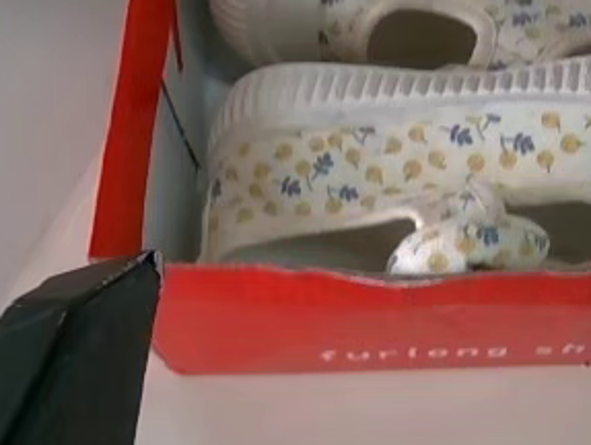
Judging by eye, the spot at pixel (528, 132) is 19 cm from the camera.
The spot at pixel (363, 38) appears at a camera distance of 23 cm.
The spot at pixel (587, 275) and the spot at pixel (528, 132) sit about 4 cm from each other.
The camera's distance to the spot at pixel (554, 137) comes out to 19 cm.
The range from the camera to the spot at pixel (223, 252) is 21 cm.
